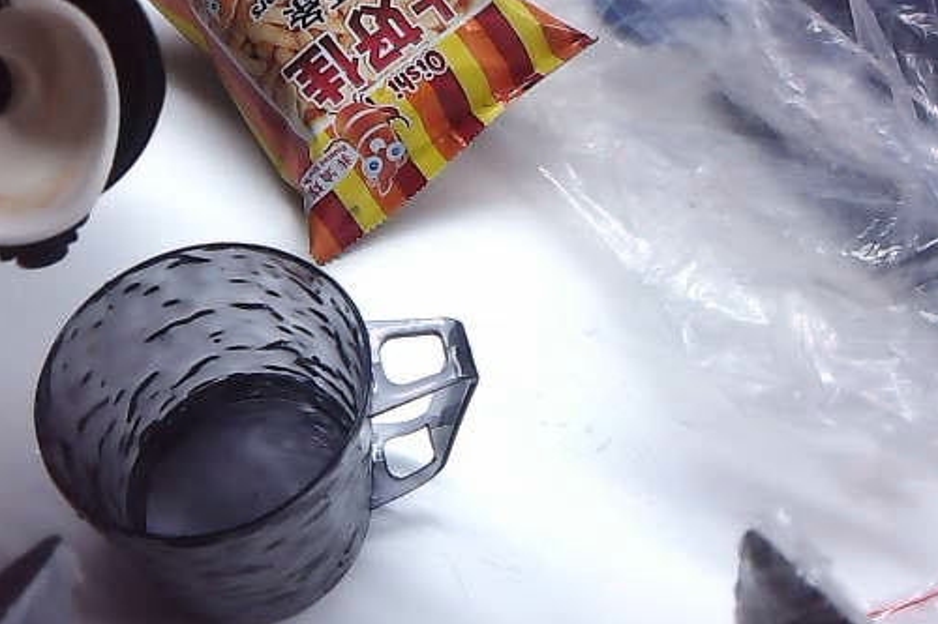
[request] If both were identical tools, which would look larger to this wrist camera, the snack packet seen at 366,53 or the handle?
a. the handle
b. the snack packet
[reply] a. the handle
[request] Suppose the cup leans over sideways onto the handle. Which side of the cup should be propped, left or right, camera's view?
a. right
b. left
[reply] a. right
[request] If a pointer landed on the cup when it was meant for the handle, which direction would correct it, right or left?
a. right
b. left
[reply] a. right
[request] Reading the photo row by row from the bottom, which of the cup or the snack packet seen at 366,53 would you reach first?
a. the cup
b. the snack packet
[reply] a. the cup
